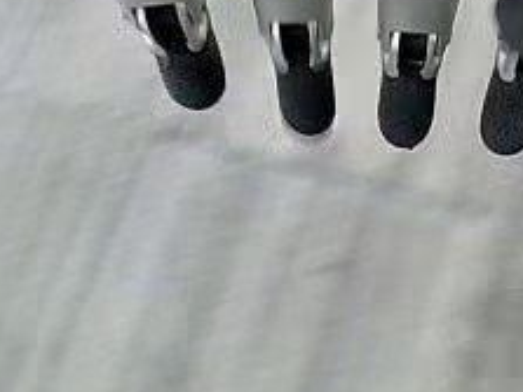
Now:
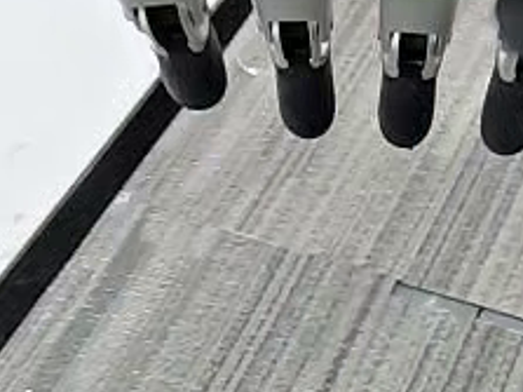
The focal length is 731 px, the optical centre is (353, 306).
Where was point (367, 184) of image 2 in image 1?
hidden
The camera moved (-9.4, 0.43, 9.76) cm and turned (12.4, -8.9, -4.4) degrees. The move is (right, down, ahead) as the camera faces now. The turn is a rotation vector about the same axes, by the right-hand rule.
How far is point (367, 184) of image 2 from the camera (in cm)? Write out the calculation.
In image 1: hidden, so can't triangulate
Depth: about 70.8 cm
